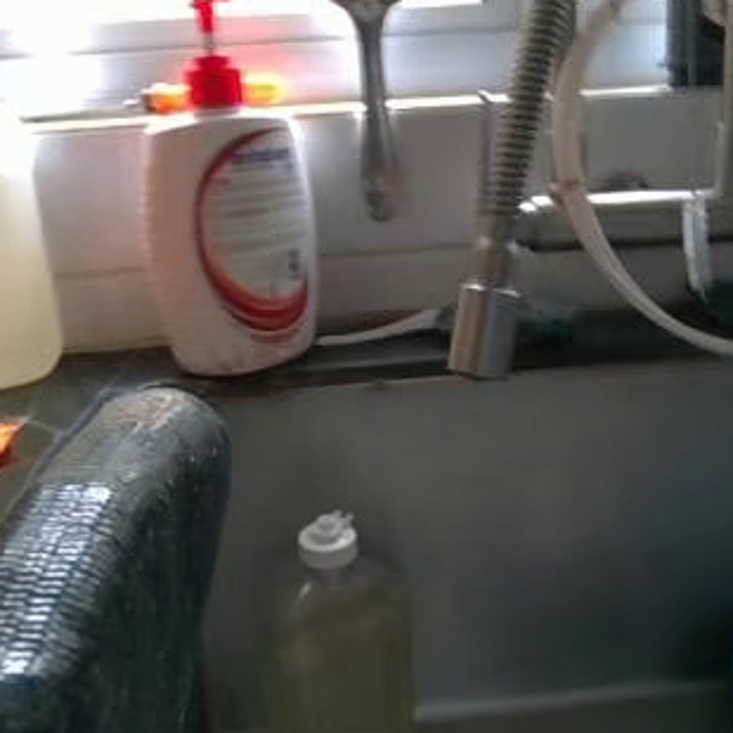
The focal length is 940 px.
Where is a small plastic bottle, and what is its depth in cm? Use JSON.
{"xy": [344, 729], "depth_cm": 48.3}
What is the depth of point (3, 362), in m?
0.490
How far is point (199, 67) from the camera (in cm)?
46.2
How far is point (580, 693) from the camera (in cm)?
57.3
